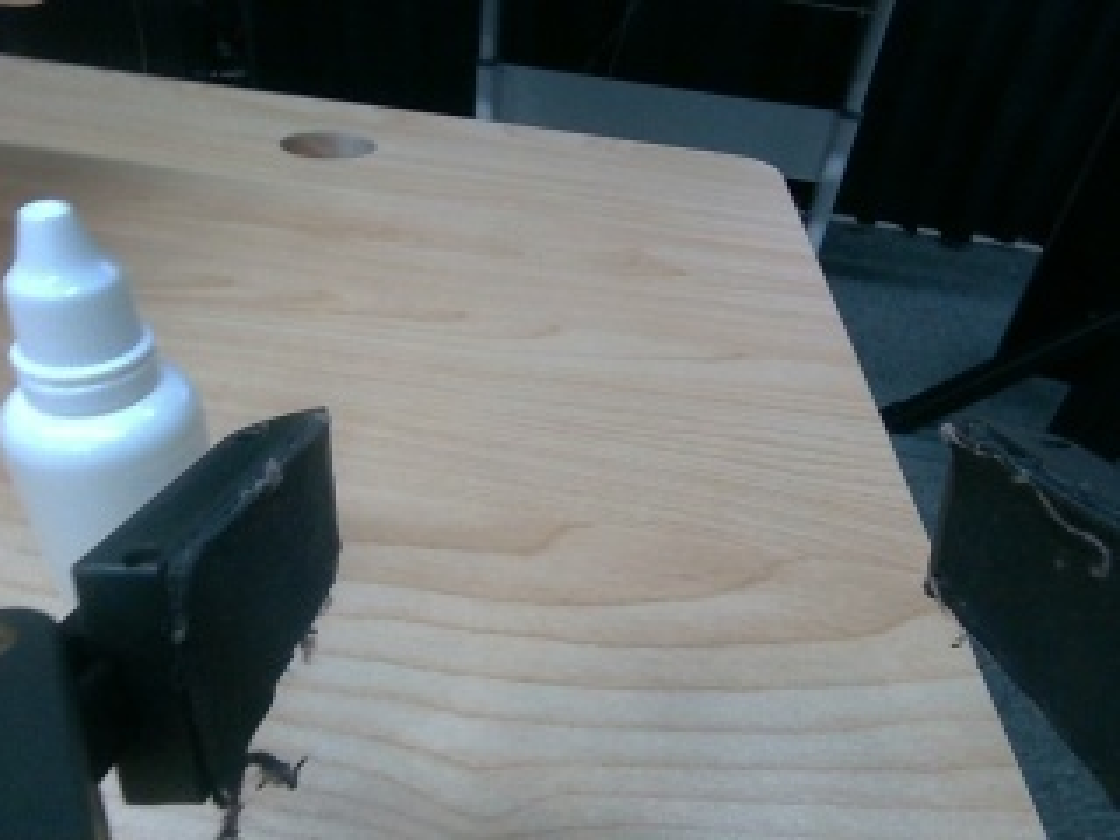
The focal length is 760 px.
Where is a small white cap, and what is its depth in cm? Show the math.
Location: (82, 341)
Endpoints: (66, 205), (89, 410)
Apparent size = sqrt((89 - 66)^2 + (410 - 205)^2) = 206 px
Physical size ≈ 3.1 cm
Depth = focal length * physical size / apparent size = 760 * 3.1 / 206 = 11.4 cm
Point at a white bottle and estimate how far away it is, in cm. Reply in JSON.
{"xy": [103, 435], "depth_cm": 11.9}
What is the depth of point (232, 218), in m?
0.315
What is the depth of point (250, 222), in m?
0.314
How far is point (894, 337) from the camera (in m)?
1.475
